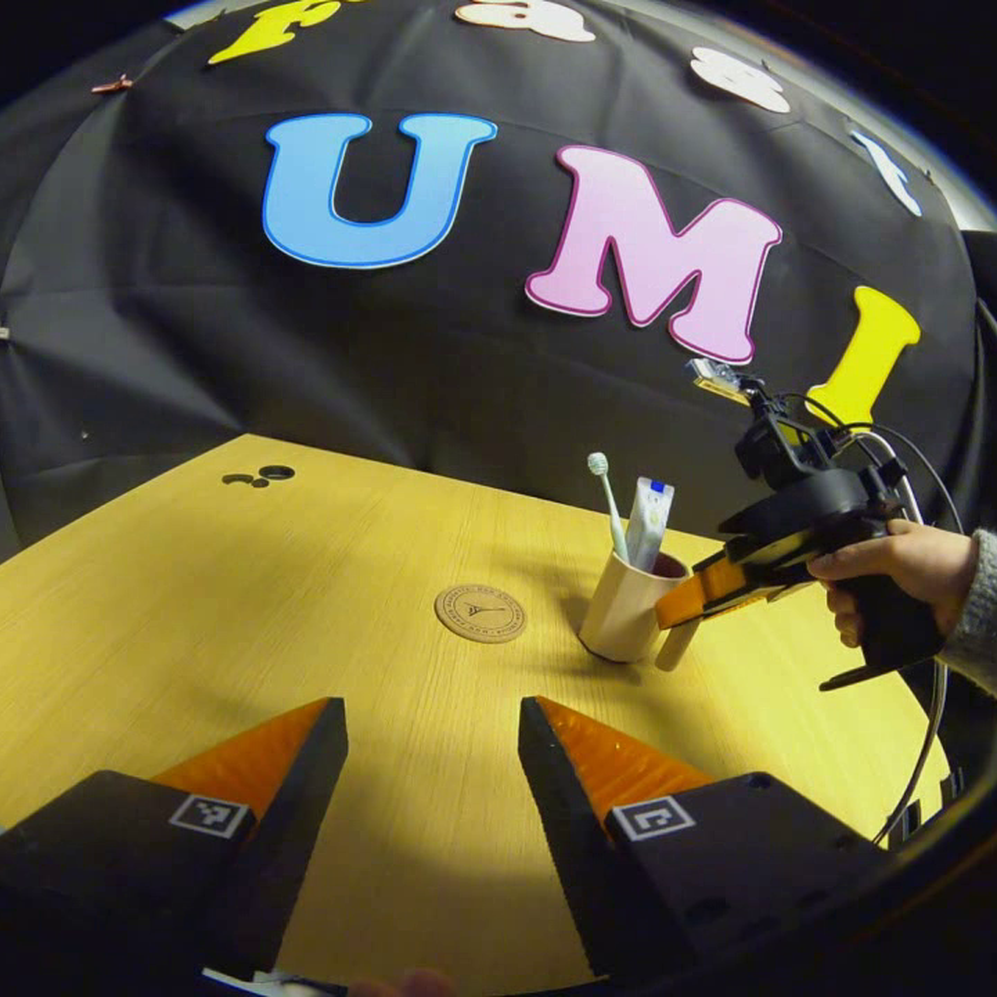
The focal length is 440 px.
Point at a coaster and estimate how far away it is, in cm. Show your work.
Location: (482, 611)
Edge pixels: (434, 604), (525, 623)
Span in the image = √((525 - 434)² + (623 - 604)²) = 93 px
Physical span ≈ 8.8 cm
Distance from the camera = focal length × physical span / span in the image = 440 × 8.8 / 93 = 41.6 cm
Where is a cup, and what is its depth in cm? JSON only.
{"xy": [626, 611], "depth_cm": 34.4}
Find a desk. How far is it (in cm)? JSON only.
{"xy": [216, 611], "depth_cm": 32.7}
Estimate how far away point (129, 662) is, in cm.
24.6
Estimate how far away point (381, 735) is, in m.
0.25
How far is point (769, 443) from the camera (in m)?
0.22
